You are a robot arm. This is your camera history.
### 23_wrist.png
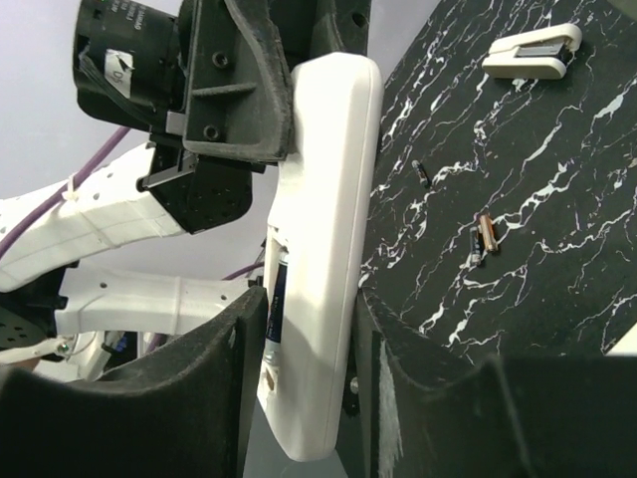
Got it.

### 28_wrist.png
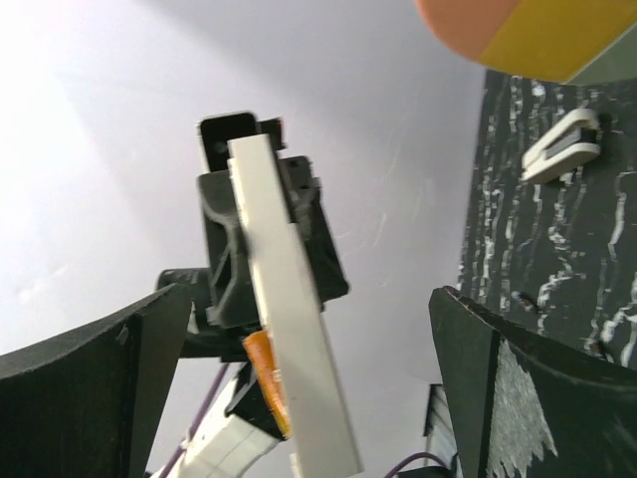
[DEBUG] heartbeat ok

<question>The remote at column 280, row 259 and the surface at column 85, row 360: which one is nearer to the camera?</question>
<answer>surface at column 85, row 360</answer>
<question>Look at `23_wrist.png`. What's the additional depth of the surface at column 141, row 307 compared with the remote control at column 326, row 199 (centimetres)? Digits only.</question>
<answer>31.3</answer>
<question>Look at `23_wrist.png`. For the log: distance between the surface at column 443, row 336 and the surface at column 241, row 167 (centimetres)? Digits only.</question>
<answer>28.9</answer>
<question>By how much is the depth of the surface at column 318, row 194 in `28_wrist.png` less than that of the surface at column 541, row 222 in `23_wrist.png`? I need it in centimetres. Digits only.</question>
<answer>14.0</answer>
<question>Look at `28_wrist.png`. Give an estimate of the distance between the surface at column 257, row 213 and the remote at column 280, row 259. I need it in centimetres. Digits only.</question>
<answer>2.4</answer>
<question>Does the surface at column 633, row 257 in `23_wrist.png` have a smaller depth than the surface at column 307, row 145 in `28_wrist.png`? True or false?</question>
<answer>True.</answer>
